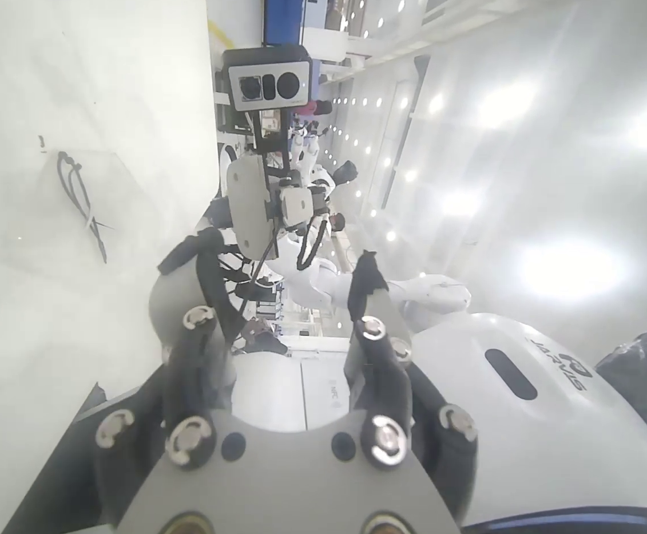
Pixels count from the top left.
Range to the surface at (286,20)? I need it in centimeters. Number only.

406

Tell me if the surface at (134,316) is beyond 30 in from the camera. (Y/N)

N

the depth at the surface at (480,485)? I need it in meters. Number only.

0.30

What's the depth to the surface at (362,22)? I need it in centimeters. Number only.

525

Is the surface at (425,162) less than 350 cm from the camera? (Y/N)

N

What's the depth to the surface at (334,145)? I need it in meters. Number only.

6.53

